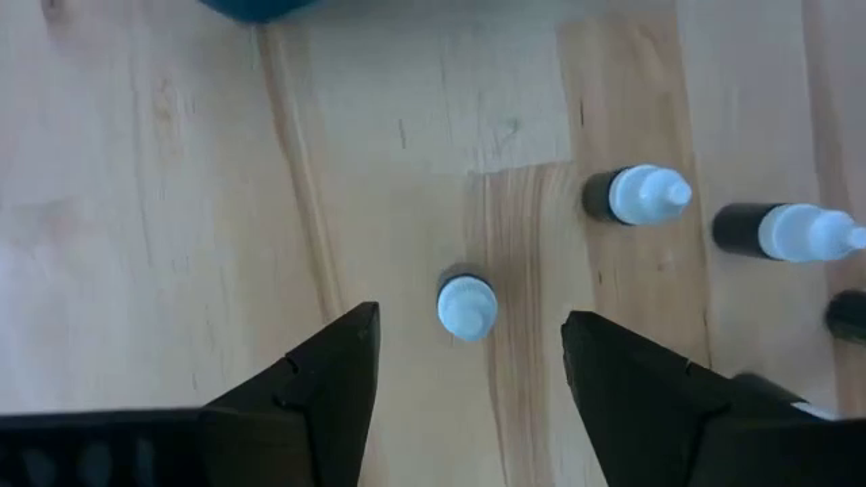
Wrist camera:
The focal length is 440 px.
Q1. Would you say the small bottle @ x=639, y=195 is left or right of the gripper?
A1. Right

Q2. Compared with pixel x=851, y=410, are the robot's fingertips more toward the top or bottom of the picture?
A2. Top

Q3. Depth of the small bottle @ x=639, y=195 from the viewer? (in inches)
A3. Around 4.7 in

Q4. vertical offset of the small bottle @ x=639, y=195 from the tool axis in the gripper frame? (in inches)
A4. 1.1 in up

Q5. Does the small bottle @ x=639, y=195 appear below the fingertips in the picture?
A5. No

